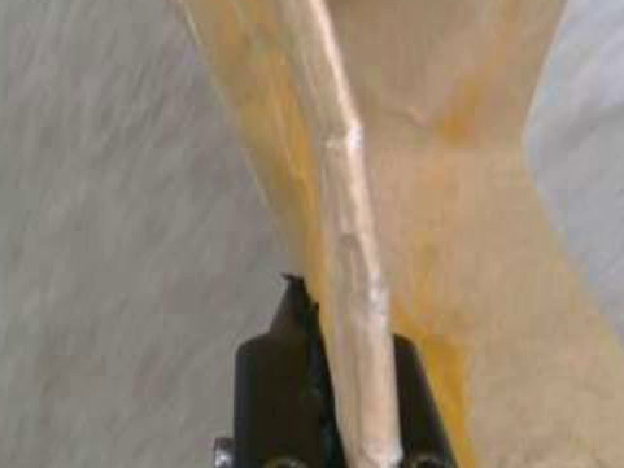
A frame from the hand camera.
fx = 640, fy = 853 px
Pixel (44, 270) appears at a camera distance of 24.2cm.
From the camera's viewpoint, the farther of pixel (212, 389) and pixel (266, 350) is pixel (212, 389).
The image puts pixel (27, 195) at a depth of 25.2cm.
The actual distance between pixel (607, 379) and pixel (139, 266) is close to 17.4cm.
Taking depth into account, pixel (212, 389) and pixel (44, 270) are 7.7cm apart.
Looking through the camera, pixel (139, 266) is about 24.4cm away.
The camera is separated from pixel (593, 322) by 23.7cm.
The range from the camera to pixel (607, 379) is 22.7cm.
